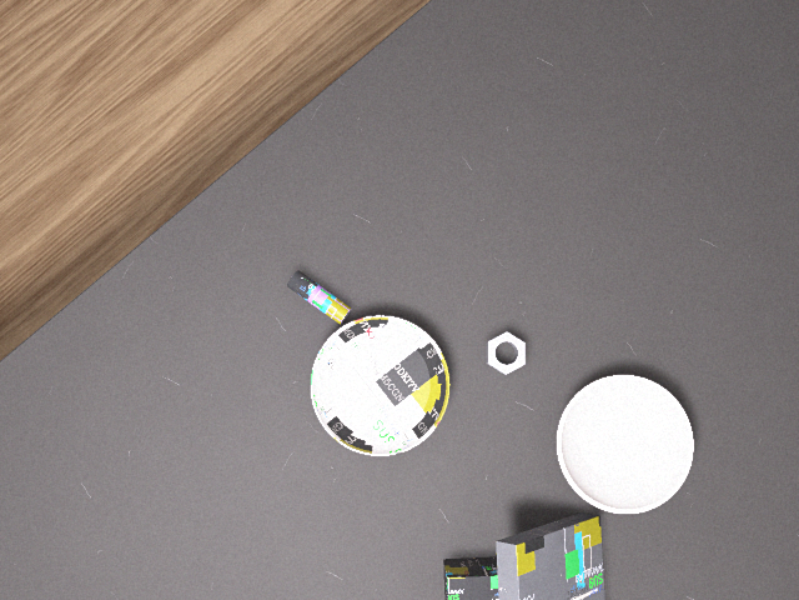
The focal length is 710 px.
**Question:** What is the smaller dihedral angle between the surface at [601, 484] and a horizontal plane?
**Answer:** 39°.

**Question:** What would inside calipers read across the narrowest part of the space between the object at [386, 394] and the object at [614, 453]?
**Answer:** 115 mm.

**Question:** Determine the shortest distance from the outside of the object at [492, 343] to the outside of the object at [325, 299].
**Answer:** 148 mm.

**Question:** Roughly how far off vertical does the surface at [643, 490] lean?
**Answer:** 45°.

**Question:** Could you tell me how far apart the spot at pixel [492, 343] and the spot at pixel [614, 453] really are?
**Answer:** 173 mm.

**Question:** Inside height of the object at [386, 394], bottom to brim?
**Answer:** 27 mm.

